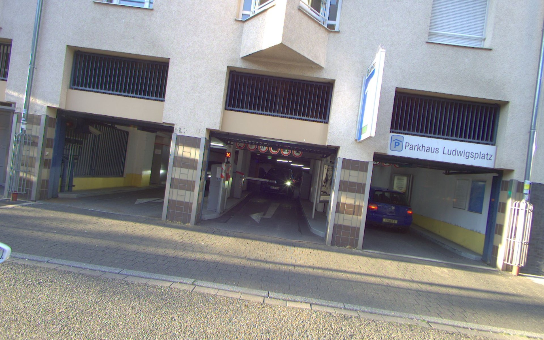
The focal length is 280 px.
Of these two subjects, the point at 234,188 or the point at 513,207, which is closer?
the point at 513,207

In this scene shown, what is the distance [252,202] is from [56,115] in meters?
7.46

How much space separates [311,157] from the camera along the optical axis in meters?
14.9

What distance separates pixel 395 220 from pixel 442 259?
7.13 feet

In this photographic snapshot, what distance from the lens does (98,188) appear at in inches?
377

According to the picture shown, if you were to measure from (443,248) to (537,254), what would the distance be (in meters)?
2.11

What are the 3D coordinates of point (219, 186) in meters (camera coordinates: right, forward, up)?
(-1.61, 8.35, -0.26)

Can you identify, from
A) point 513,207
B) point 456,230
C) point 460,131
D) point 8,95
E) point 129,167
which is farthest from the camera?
point 129,167

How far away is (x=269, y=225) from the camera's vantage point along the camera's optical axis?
8185 millimetres

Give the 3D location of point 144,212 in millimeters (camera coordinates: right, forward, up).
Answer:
(-3500, 7602, -898)

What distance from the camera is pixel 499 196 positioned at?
672cm

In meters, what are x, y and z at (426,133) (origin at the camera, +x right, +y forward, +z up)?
(4.42, 8.06, 1.21)

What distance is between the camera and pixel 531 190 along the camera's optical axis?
6.34 metres

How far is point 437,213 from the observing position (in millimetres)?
9796

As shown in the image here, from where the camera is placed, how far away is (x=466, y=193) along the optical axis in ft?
27.5

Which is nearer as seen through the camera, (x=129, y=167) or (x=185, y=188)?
(x=185, y=188)

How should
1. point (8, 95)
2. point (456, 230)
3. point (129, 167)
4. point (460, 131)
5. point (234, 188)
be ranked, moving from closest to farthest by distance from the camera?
point (8, 95), point (460, 131), point (456, 230), point (129, 167), point (234, 188)

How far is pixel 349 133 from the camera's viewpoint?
6.54m

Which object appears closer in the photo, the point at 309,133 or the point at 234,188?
the point at 309,133

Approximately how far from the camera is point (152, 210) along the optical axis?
788 cm

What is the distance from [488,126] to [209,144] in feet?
22.1

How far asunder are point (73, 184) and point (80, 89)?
2.99 metres

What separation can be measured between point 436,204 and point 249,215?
21.7 feet
